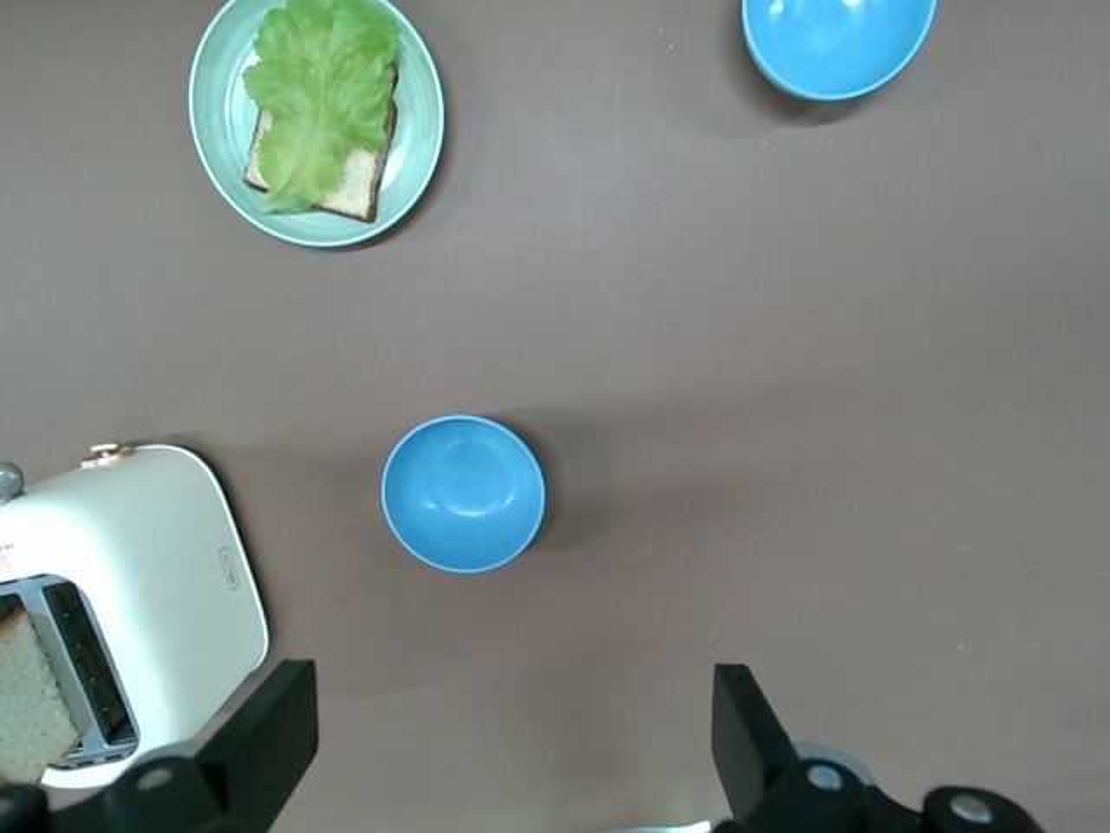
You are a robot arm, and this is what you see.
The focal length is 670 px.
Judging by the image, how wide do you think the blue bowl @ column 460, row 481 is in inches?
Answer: 5.3
